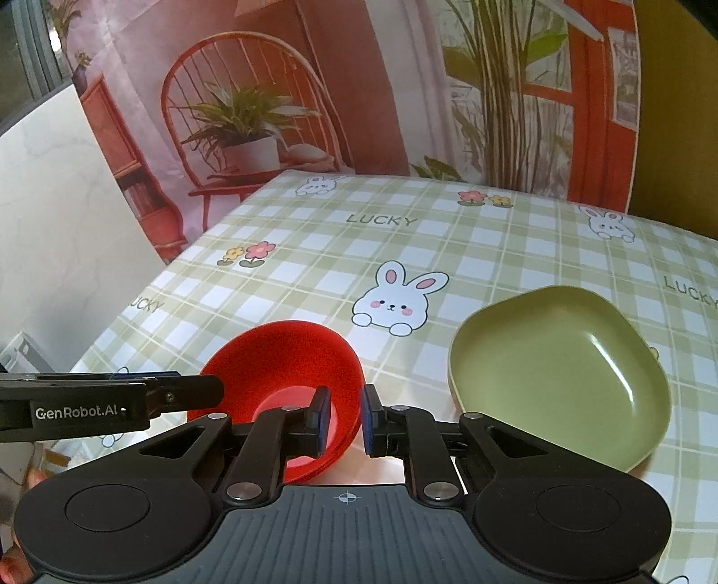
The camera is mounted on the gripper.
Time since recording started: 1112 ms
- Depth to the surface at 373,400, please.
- Roughly 11.2 cm.
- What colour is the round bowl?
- Bright red.
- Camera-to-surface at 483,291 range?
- Roughly 31.0 cm.
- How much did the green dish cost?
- Can't tell from the photo.
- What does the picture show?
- A black gripper is over a table with a checked, bunny-patterned cloth, a red bowl and a green dish, in front of a backdrop showing a chair and plants.
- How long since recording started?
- It has been 1112 ms since recording started.
